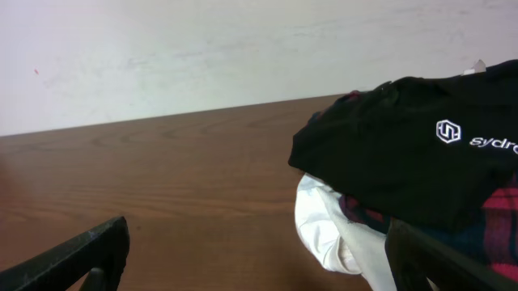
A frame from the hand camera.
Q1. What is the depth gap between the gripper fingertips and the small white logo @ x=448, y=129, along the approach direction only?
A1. 15.6 centimeters

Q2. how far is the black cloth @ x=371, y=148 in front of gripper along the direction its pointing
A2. 17.2 centimeters

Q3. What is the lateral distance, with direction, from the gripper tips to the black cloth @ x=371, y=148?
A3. 11.6 centimeters to the right

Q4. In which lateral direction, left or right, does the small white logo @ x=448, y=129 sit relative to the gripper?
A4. Right

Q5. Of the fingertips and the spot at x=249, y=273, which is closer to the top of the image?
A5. The fingertips

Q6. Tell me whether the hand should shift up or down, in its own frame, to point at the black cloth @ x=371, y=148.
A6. Down

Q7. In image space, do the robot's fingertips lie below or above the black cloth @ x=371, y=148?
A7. Below

